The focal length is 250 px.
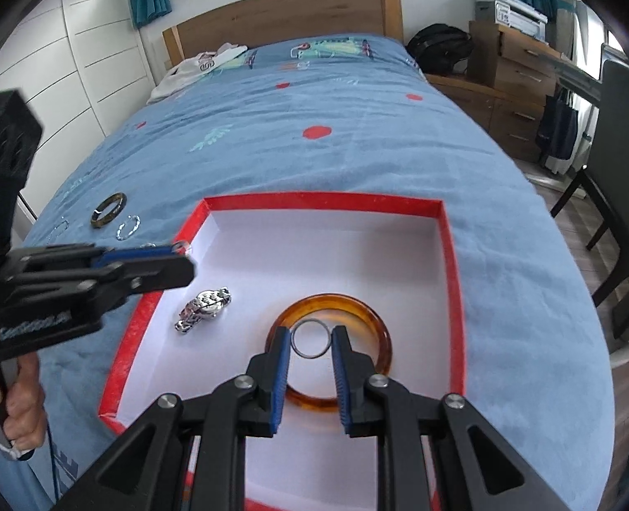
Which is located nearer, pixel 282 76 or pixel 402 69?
pixel 282 76

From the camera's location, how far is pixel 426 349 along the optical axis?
0.452ft

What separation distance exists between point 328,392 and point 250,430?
7.9cm

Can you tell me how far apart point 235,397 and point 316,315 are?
100mm

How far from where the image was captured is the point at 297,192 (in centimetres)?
19.4

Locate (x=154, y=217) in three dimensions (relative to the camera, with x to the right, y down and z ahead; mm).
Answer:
(-195, -49, 264)

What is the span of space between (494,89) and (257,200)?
1.505 meters

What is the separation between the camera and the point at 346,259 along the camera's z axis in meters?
0.191

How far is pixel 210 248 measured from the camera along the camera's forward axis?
8.68 inches

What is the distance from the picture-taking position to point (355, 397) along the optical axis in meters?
0.071

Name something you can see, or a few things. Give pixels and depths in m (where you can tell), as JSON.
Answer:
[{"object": "plain silver ring", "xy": [304, 350]}, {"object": "wooden headboard", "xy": [281, 18]}, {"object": "amber bangle", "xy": [376, 319]}, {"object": "dark bangle", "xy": [107, 209]}, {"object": "silver watch", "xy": [204, 309], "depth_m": 0.171}]

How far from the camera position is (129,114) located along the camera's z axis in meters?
1.218

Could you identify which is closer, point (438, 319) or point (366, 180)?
point (438, 319)

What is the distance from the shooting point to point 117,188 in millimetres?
350

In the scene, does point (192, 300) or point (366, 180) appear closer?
point (192, 300)

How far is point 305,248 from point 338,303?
0.062m

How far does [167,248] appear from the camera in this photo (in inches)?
5.61

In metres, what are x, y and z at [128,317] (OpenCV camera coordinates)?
(-0.166, 0.053, 0.176)
